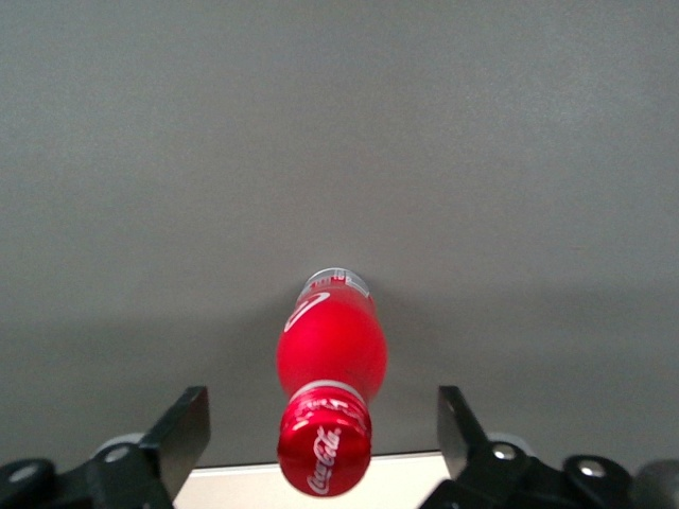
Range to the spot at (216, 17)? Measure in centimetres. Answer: Approximately 26.9 cm.
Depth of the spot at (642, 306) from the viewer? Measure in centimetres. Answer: It's 30.2 cm away.
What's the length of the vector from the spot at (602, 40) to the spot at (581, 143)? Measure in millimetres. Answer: It's about 70 mm.
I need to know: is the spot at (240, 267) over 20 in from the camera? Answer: no
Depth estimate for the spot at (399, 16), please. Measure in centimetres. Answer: Somewhere near 27.3 cm.
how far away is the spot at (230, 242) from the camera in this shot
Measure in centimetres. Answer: I'd say 28.5 cm.
